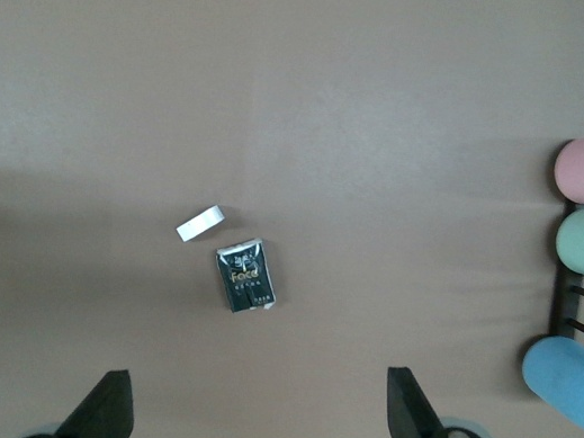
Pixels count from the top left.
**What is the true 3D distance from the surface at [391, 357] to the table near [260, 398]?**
168 mm

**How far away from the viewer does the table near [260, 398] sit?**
536 mm

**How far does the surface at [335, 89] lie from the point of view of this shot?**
501 mm

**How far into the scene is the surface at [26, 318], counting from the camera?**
522 mm

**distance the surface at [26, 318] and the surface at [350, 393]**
406 mm

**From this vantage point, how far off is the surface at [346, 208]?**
514 mm

